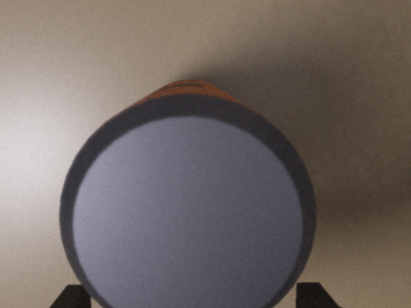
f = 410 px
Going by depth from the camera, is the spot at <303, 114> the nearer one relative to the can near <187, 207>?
No
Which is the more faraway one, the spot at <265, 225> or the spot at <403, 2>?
The spot at <403, 2>
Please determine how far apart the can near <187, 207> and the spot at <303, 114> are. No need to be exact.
6in
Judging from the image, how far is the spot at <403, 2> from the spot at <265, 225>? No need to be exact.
7in
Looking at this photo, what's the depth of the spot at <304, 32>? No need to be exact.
8in
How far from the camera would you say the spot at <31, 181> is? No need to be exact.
8in
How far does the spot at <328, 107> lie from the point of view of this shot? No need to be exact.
8in
